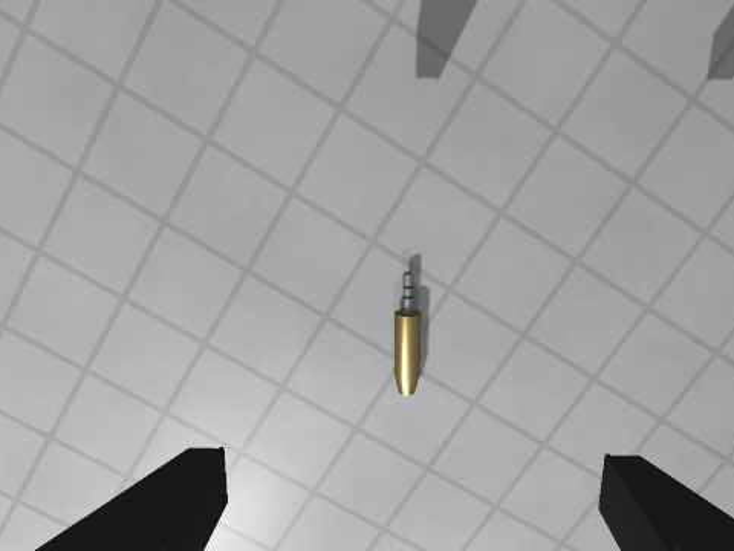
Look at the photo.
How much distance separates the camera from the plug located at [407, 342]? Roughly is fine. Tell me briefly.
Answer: The distance from the camera to the plug located at [407, 342] is 18 centimeters.
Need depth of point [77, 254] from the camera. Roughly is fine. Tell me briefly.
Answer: Measured from the camera, point [77, 254] is 18 centimeters away.
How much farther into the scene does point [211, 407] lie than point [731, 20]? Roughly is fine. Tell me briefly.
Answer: The range offset of point [211, 407] beyond point [731, 20] is 4 centimeters.
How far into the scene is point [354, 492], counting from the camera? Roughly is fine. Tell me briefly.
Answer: From where the picture was taken, point [354, 492] is about 20 centimeters away.
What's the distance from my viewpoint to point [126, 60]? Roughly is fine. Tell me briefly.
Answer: The range from the camera to point [126, 60] is 17 centimeters.
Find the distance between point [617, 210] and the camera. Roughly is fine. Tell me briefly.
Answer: The range from the camera to point [617, 210] is 17 centimeters.
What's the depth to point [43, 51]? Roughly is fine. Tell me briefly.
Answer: The depth of point [43, 51] is 17 centimeters.
